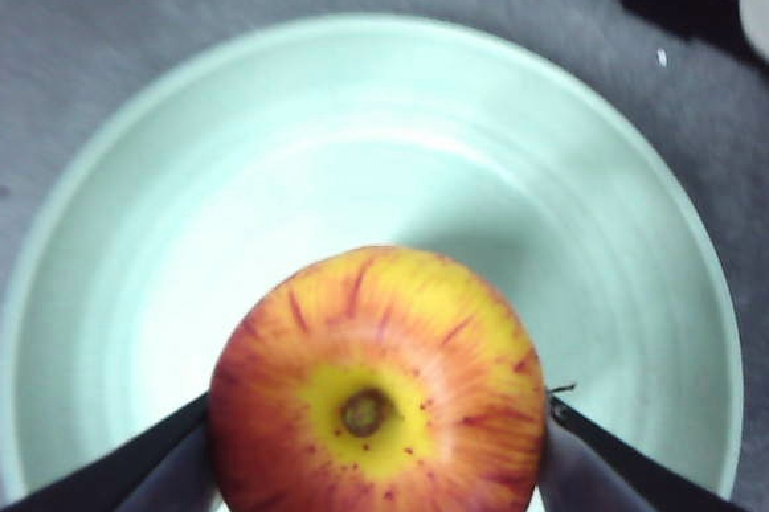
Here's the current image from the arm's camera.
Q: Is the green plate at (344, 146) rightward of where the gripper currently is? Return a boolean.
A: False
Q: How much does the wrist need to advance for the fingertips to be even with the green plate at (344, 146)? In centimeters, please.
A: The along-axis distance from the fingertips to the green plate at (344, 146) works out to 7.2 centimeters.
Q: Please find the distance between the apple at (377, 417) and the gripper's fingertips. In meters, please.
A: The distance separating the apple at (377, 417) from the fingertips is 0.026 meters.
